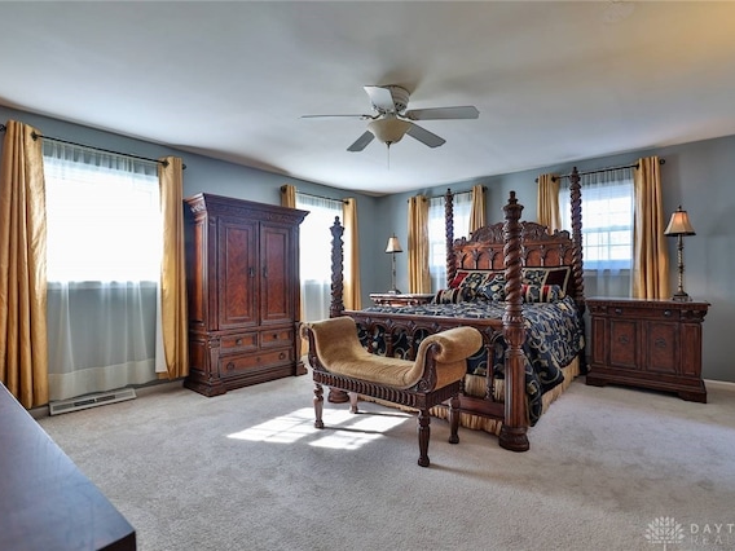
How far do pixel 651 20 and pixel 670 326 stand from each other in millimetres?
2642

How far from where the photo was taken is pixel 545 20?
203 cm

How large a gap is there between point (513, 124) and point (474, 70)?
3.66 ft

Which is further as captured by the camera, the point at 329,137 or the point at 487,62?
the point at 329,137

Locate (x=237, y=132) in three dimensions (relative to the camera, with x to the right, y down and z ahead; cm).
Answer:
(-122, -135, 367)

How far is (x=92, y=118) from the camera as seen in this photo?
3.35 metres

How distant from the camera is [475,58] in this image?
2.40 meters

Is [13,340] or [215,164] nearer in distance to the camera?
[13,340]

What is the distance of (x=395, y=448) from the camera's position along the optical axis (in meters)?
2.53

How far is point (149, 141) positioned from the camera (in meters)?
3.94

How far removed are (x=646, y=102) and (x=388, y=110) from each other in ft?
6.86

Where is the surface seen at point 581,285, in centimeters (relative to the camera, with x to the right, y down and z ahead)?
(244, 11, 433)

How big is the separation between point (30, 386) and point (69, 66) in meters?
2.42

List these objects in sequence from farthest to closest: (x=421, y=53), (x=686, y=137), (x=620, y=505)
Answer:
(x=686, y=137) → (x=421, y=53) → (x=620, y=505)

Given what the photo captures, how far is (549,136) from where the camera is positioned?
12.3 ft

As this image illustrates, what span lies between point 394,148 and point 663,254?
3032mm

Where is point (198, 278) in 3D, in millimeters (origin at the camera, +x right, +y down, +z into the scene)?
(-1759, 34, 4070)

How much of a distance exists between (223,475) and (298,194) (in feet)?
12.9

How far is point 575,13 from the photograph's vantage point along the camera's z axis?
1971 mm

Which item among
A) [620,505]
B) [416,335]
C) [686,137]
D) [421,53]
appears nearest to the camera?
[620,505]

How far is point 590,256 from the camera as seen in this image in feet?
14.5

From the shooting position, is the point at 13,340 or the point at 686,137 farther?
the point at 686,137

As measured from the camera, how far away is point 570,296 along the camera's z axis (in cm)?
434
